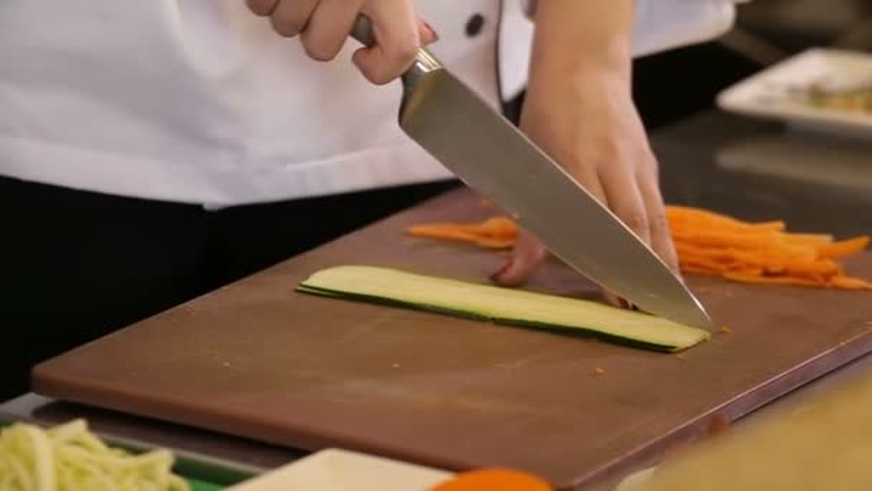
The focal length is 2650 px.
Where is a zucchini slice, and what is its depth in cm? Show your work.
Position in the image: (501, 306)
Opposite edges: (309, 277), (707, 338)
Span in pixels = sqrt((707 - 309)**2 + (338 - 277)**2) = 403 px
Physical span ~ 18.6 cm
Depth = focal length * physical span / span in pixels = 2650 * 18.6 / 403 = 122.3 cm
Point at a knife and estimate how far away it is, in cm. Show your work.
Position in the image: (532, 188)
Opposite edges: (352, 33), (710, 329)
Span in pixels = sqrt((710 - 352)**2 + (329 - 33)**2) = 465 px
Physical span ~ 21.3 cm
Depth = focal length * physical span / span in pixels = 2650 * 21.3 / 465 = 121.4 cm
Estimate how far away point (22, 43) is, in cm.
125.8
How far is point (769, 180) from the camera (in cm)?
155.2
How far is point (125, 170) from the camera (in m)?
1.291
